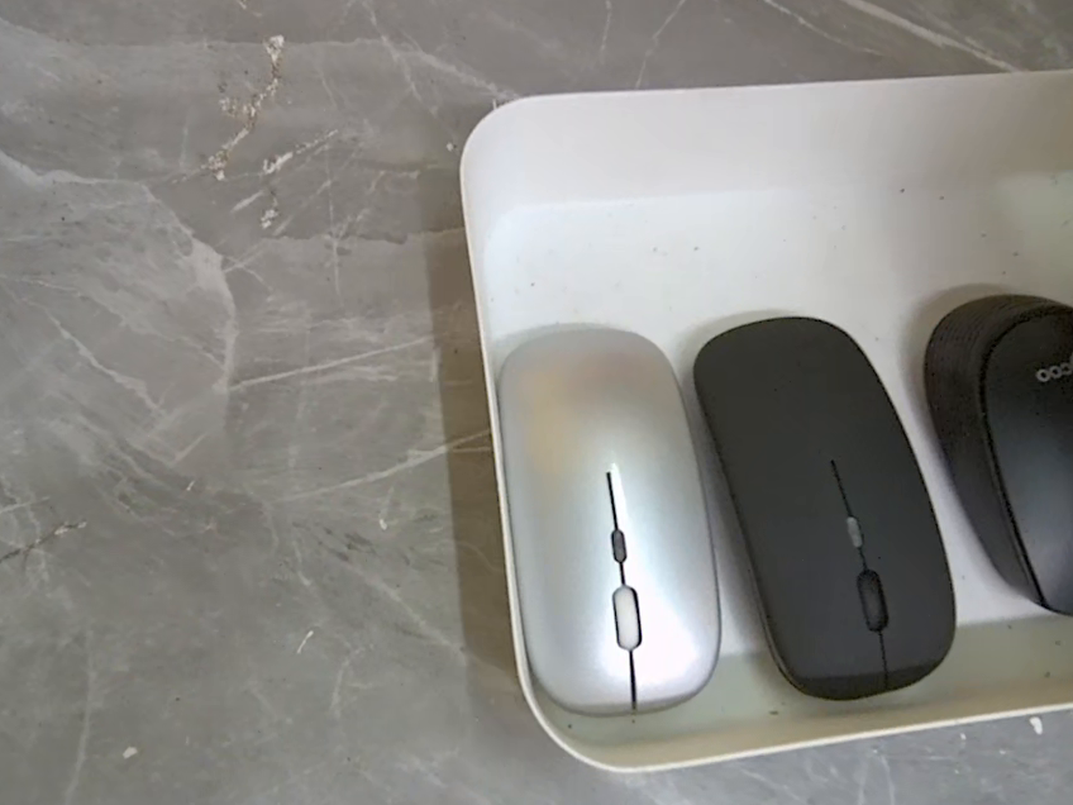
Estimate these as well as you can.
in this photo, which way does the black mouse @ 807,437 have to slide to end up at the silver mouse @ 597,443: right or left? Left
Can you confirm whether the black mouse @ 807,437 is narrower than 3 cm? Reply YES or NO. NO
